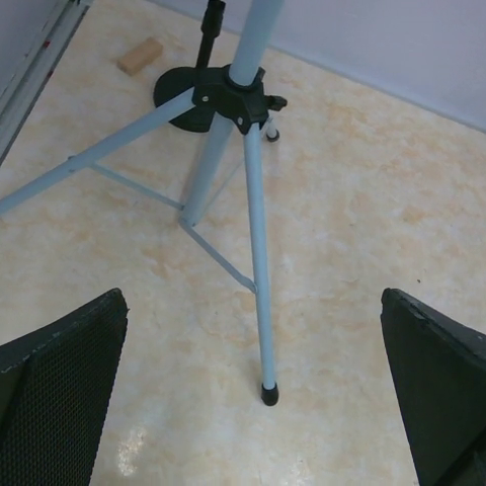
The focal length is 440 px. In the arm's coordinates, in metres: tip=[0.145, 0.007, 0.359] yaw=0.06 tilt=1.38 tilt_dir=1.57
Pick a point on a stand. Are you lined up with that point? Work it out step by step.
Stand: at (227, 91)
Spot straight below the gripper: (148, 419)
Offset right in the image ≈ 0.008 m
Offset up in the image ≈ 0.197 m
Image right, in the arm's axes = (cos(yaw), sin(yaw)) = (cos(0.06), sin(0.06)) = (0.998, 0.060)
Image up, in the arm's axes = (-sin(yaw), cos(yaw)) = (-0.060, 0.998)
Move = offset right × image right + offset up × image up = 0.008 × (0.998, 0.060) + 0.197 × (-0.060, 0.998) = (-0.004, 0.197) m
Target = tip + move = (0.145, 0.007) + (-0.004, 0.197) = (0.141, 0.204) m
Distance to move = √((-0.004)² + 0.197²) = 0.197 m
Lined up (within 0.02 m)? 0.197 ≥ 0.02, so no
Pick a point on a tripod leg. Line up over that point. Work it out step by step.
Tripod leg: at (179, 103)
Spot straight below the gripper: (148, 419)
Offset right in the image ≈ -0.023 m, ignoring height (the point only appears right of the landing spot because of the viewpoint)
Offset up in the image ≈ 0.203 m
Image right, in the arm's axes = (cos(yaw), sin(yaw)) = (cos(0.06), sin(0.06)) = (0.998, 0.060)
Image up, in the arm's axes = (-sin(yaw), cos(yaw)) = (-0.060, 0.998)
Move = offset right × image right + offset up × image up = -0.023 × (0.998, 0.060) + 0.203 × (-0.060, 0.998) = (-0.035, 0.201) m
Target = tip + move = (0.145, 0.007) + (-0.035, 0.201) = (0.110, 0.208) m
Distance to move = √((-0.035)² + 0.201²) = 0.204 m
Already lined up (within 0.02 m)? 0.204 ≥ 0.02, so no
